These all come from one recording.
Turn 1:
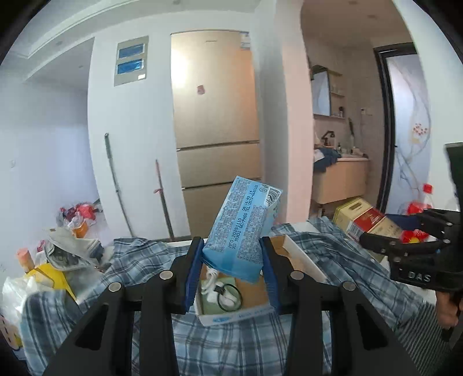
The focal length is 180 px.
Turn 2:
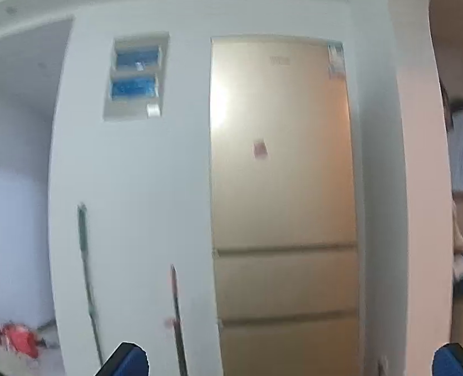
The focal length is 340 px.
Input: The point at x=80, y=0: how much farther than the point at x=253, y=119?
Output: 1.9 feet
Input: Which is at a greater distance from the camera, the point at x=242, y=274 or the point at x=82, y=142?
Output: the point at x=82, y=142
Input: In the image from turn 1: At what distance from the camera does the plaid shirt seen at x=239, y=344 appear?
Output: 0.7 feet
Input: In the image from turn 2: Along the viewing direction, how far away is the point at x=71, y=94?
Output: 5.9 feet
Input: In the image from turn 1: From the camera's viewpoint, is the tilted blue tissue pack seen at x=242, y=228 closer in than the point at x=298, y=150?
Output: yes
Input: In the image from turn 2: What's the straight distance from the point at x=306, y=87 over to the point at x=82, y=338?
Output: 5.4 feet
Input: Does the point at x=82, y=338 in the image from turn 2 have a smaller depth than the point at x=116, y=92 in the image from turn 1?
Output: no
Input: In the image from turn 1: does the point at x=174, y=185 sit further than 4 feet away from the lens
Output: yes
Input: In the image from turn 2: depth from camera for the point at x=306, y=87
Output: 4.1 feet
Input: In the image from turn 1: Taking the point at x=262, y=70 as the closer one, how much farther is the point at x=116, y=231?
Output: 0.8 feet
